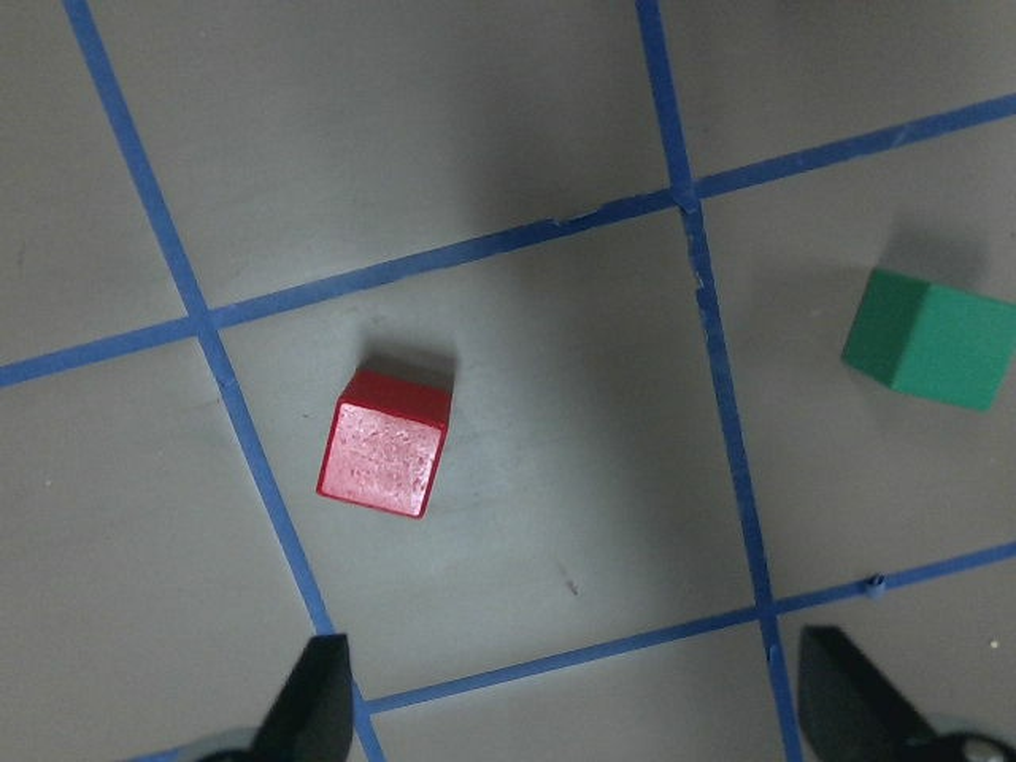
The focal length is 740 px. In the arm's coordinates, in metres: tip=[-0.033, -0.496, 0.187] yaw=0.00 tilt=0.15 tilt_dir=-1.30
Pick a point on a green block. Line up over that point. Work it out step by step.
Green block: pixel (937, 342)
Going straight down, the gripper lands at: (521, 386)
Gap right in the picture ≈ 0.179 m
Gap up in the picture ≈ 0.029 m
Picture right, in the arm's axes = (cos(yaw), sin(yaw)) = (cos(0.00), sin(0.00)) = (1.000, 0.000)
Picture up, in the arm's axes = (-sin(yaw), cos(yaw)) = (0.000, 1.000)
Move = gap right × picture right + gap up × picture up = 0.179 × (1.000, 0.000) + 0.029 × (0.000, 1.000) = (0.179, 0.029) m
New position = tip + move = (-0.033, -0.496) + (0.179, 0.029) = (0.146, -0.467) m
Length of the move = √(0.179² + 0.029²) = 0.181 m
Lined up before moving (within 0.02 m)? 0.181 ≥ 0.02, so no
